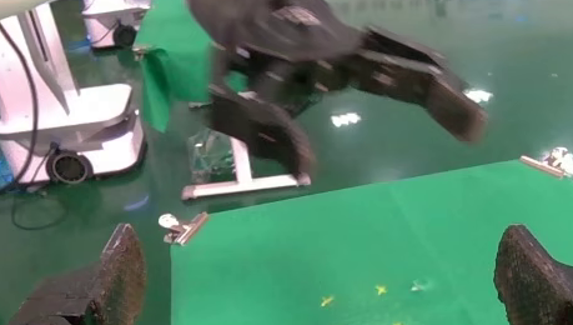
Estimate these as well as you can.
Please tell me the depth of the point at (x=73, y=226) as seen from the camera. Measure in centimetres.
213.6 cm.

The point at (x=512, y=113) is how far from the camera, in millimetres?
2429 mm.

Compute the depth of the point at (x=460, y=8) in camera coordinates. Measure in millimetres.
3518 mm.

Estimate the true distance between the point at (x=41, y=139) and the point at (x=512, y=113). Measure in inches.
80.0 in.

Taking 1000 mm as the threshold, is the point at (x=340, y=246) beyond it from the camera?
No.

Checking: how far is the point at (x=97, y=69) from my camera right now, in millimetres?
3190 mm.

